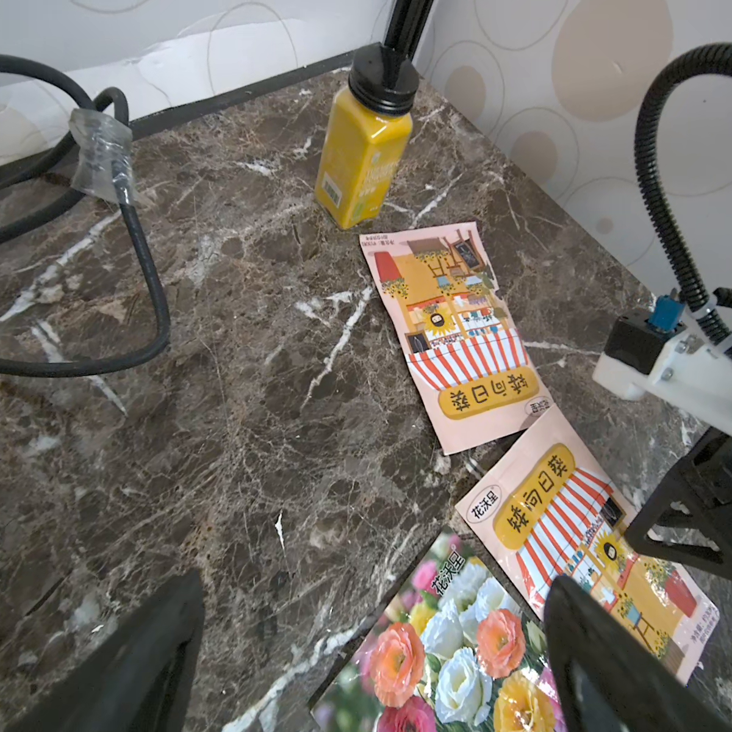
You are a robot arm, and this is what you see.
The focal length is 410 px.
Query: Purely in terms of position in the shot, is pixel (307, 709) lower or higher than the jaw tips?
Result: lower
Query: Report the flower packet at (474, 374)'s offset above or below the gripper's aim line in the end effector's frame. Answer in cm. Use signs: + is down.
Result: 5.5
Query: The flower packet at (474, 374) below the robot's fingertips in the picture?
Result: nope
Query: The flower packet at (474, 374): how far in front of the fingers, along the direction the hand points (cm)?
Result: 20.6
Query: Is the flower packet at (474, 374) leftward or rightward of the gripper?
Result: right
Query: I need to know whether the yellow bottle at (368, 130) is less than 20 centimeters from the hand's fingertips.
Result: nope
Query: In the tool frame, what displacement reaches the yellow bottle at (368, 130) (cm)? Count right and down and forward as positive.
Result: (-0.1, -9.4, 23.1)
